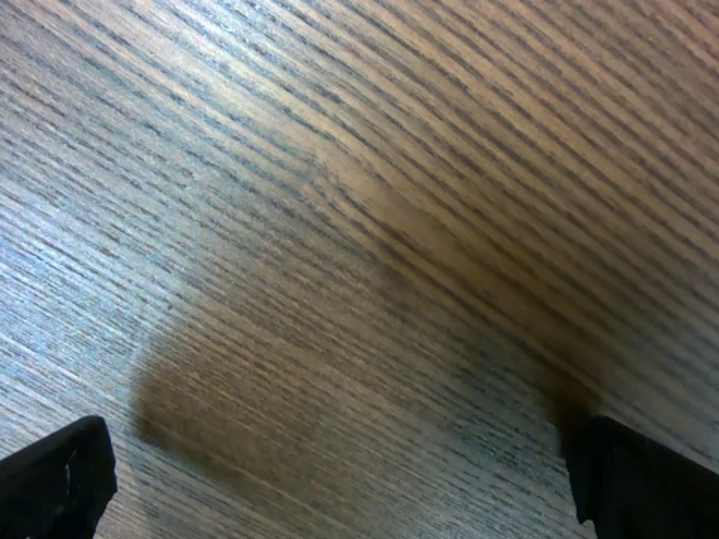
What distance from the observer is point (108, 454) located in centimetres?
9.4

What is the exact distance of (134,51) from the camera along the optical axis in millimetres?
85

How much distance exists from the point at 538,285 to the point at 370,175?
0.038 meters

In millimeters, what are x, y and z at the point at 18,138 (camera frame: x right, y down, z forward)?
(-64, -25, 90)

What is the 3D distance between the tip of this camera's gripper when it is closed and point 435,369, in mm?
22

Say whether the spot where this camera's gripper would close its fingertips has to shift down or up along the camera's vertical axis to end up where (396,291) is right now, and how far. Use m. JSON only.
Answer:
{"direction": "up", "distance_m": 0.030}

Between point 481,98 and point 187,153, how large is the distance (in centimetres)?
5.4

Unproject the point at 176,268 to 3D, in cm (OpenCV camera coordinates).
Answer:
(-3.6, 0.0, 9.4)

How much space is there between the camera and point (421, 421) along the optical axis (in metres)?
0.100

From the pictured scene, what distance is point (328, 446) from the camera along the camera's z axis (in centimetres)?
10.2

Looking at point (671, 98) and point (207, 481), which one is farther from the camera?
point (207, 481)

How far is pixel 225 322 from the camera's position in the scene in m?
0.096

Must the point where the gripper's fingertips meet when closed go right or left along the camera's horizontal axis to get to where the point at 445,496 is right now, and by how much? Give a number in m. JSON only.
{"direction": "right", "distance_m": 0.021}

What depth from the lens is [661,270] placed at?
9.1 cm

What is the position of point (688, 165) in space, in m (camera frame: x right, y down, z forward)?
(0.058, -0.018, 0.086)

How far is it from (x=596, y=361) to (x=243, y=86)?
84 mm

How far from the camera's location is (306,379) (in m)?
0.099

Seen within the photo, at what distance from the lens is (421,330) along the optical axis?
0.312 ft

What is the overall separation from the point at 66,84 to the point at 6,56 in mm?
12

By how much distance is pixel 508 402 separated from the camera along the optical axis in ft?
0.321

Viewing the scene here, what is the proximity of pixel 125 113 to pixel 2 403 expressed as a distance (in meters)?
0.069

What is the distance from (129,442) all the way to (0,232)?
5.0cm

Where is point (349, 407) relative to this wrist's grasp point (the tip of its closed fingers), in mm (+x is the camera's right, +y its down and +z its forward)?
(0, -6, 5)
